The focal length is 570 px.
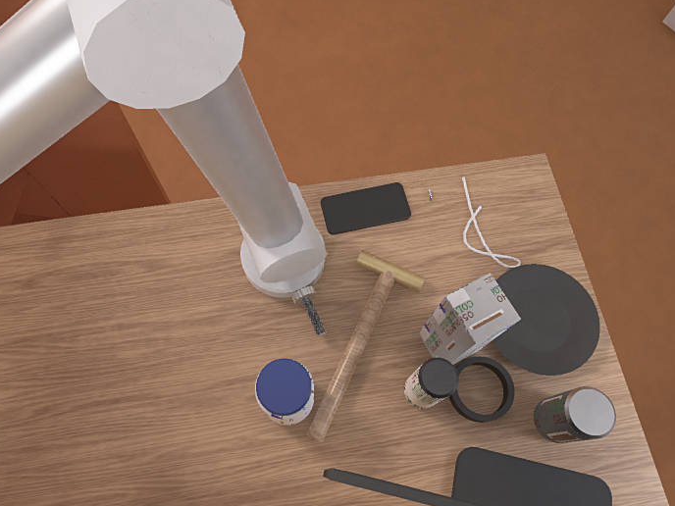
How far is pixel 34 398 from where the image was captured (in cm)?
84.1

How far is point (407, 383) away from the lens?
0.834m

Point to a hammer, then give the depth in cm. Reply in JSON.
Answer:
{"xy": [361, 334], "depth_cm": 87.0}

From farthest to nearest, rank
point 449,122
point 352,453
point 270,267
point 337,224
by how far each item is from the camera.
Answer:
point 449,122
point 337,224
point 352,453
point 270,267

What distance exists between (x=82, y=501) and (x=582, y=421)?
688mm

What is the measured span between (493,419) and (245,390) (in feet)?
1.206

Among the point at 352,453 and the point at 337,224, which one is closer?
the point at 352,453

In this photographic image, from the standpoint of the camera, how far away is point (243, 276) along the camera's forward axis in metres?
0.923

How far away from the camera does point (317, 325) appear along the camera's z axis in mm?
872

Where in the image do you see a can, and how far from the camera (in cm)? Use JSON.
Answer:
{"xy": [575, 416], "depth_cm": 74.5}

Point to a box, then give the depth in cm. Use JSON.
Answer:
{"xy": [468, 320], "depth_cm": 70.0}

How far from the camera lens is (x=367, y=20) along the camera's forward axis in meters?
2.146

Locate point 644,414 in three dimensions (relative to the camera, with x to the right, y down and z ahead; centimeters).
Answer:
(87.5, 46.1, 166.0)

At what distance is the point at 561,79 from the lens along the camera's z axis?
2.076 metres

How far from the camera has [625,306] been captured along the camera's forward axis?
5.822ft

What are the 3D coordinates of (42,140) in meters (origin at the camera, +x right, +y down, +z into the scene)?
(-0.216, -0.082, 0.406)

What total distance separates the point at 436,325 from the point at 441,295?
0.437 feet

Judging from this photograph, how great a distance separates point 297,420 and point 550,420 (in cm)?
34.9

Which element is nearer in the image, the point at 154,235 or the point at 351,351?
the point at 351,351

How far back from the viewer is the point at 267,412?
74.3 centimetres
